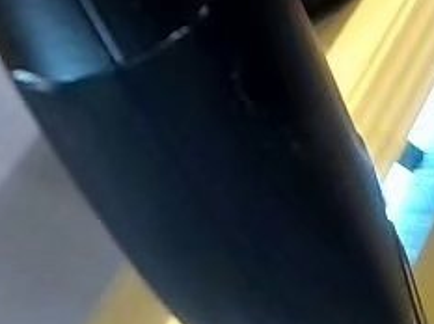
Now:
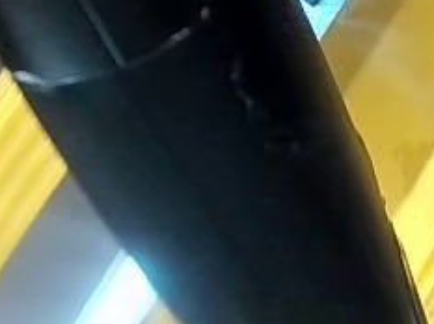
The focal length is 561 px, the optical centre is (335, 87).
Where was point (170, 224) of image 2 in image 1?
on the gripper
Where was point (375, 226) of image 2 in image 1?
on the gripper
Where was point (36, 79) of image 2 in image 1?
on the gripper
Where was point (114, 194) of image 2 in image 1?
on the gripper
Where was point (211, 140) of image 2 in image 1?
on the gripper
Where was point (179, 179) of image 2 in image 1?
on the gripper
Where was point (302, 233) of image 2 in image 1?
on the gripper
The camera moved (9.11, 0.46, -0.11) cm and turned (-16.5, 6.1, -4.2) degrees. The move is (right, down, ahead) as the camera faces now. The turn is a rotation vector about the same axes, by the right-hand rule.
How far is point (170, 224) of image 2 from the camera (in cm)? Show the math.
Match in image 1: it moves with the camera, so can't triangulate
Estimated depth ≈ 6.3 cm
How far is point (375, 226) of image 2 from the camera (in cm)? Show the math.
Match in image 1: it moves with the camera, so can't triangulate
Estimated depth ≈ 7.6 cm
